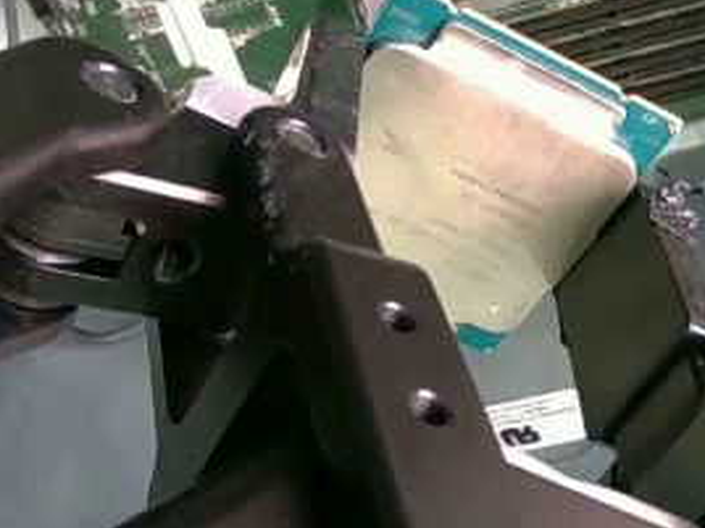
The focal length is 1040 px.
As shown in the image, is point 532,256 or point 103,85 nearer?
point 103,85

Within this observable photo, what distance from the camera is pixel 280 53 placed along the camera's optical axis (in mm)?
310

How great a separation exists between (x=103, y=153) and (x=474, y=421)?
0.045m

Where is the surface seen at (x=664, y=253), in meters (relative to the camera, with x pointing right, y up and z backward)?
(0.040, 0.001, -0.132)

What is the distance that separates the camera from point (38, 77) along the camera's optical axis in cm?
10.0

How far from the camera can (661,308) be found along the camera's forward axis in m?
0.128

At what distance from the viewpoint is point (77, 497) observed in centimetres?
27.1

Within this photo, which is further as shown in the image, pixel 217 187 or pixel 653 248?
pixel 653 248

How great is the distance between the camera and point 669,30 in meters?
0.295

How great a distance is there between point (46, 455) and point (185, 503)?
0.762 ft

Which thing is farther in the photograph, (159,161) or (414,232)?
(414,232)

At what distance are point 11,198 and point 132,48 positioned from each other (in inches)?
9.22

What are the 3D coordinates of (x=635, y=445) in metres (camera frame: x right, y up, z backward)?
(0.033, -0.021, -0.121)

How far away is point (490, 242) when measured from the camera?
0.495 ft

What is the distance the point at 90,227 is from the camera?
108 millimetres

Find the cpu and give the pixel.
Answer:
[501,179]

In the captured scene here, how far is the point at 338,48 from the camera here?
13.8 cm

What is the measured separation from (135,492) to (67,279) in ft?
0.548
